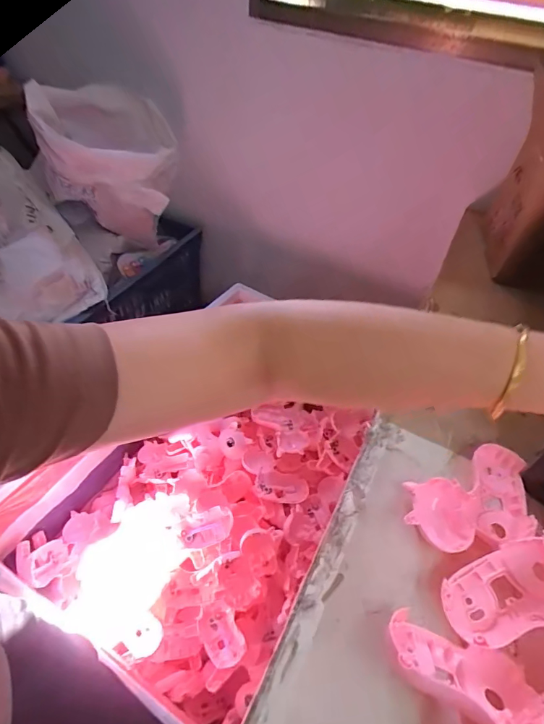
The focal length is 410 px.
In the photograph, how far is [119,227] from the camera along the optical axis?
43.96 inches

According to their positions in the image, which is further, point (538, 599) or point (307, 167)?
point (307, 167)

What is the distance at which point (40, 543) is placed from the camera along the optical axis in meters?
0.781

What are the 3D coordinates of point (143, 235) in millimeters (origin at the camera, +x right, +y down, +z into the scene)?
(-357, -353, 1144)

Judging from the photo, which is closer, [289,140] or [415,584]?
[415,584]

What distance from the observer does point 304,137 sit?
104.5 centimetres

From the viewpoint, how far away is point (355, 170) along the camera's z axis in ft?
3.960

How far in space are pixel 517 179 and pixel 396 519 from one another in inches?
26.43

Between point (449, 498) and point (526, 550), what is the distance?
7.9 cm

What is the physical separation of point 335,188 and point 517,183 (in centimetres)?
62.4

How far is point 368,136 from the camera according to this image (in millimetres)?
1101

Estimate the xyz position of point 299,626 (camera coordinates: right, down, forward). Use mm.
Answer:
(24, 232, 360)

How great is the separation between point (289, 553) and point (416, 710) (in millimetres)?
513

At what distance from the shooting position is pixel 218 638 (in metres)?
0.721

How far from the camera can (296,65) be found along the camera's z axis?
818mm

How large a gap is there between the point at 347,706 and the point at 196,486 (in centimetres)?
56.5

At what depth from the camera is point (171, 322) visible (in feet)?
0.874

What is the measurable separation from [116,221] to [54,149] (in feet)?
0.743

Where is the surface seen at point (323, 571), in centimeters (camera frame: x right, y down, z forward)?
(4.9, 20.0, 39.2)

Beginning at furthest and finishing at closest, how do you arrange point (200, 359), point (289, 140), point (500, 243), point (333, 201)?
point (333, 201) > point (289, 140) > point (500, 243) > point (200, 359)

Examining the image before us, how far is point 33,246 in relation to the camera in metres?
0.902

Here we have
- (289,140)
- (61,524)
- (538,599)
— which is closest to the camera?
(538,599)

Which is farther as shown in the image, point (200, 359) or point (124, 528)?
point (124, 528)
